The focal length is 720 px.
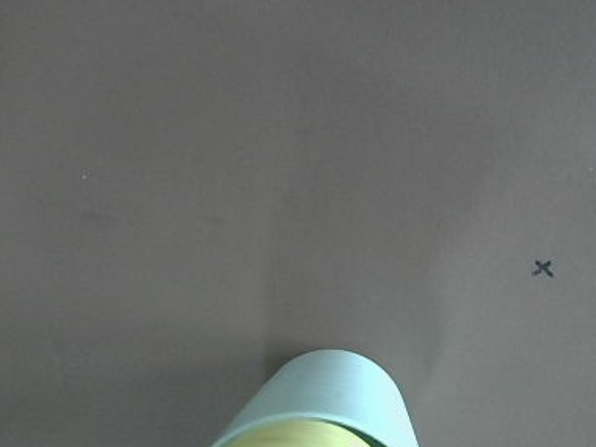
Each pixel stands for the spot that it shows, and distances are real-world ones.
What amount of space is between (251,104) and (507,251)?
0.110 meters

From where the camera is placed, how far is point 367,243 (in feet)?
0.899

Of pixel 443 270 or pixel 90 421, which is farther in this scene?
pixel 90 421

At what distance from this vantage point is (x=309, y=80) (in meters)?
0.267

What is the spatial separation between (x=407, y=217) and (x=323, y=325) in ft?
0.176

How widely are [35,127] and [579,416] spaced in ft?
0.779

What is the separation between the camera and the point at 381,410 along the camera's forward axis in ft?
0.735

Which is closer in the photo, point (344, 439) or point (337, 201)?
point (344, 439)

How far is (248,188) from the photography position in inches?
10.90

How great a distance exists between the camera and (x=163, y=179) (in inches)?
11.07

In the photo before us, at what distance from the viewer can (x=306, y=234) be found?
27.7cm

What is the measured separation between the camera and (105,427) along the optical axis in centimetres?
30.3

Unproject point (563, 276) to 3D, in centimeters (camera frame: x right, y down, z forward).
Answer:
(10.0, 2.0, 26.6)

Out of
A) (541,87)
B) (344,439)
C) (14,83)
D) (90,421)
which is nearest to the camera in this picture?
(344,439)

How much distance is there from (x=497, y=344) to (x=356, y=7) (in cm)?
13.6

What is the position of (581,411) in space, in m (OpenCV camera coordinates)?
(0.110, 0.073, 0.274)

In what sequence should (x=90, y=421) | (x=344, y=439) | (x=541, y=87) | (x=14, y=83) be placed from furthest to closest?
(x=90, y=421) → (x=14, y=83) → (x=541, y=87) → (x=344, y=439)

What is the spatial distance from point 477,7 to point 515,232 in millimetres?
83

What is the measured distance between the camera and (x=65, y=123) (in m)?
0.283

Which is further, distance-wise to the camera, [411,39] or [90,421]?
[90,421]

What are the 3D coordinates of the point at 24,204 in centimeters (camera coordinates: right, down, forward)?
(-10.6, -0.7, 29.1)

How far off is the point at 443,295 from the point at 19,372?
0.175m

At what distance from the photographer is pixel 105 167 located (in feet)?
0.931
